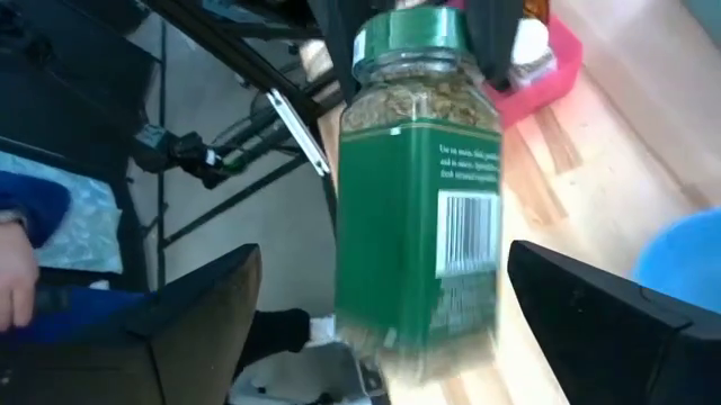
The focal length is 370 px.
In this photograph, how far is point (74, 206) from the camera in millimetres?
2097

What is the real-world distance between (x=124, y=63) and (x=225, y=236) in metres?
1.830

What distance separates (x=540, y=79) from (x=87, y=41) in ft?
10.549

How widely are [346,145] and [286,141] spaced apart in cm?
57.4

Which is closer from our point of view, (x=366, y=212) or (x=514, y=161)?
(x=366, y=212)

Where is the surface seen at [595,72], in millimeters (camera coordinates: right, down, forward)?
(283, -153, 435)

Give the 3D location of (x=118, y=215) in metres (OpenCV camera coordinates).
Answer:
(-1.514, 0.097, 2.307)

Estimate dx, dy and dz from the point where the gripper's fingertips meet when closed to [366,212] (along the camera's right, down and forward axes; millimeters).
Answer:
(-8, -15, 3)

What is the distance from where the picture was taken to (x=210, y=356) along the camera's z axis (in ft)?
0.253

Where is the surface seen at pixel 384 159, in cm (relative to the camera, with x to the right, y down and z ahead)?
(0.8, -1.2, 10.7)

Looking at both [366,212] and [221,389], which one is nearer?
[221,389]

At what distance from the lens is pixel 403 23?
4.22 inches

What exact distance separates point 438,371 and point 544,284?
39 millimetres

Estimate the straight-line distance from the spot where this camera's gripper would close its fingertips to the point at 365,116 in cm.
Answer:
4.6

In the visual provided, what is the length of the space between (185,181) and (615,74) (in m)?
2.346

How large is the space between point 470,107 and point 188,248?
2.245 metres

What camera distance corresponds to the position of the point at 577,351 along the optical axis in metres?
0.080

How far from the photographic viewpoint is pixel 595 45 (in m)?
0.445

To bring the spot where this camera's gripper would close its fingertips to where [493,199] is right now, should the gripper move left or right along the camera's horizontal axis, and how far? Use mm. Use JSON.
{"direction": "right", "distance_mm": 31}

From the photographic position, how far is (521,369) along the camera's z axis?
38.4cm

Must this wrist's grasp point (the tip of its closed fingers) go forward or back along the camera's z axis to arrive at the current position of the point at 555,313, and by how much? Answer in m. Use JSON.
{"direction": "back", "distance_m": 0.022}

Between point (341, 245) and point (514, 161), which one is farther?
point (514, 161)

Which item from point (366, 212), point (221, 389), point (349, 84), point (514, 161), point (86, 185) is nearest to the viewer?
point (221, 389)

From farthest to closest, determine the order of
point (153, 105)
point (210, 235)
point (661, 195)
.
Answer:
point (153, 105)
point (210, 235)
point (661, 195)

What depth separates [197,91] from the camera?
2563 millimetres

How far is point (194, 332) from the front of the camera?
70 millimetres

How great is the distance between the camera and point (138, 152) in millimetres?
620
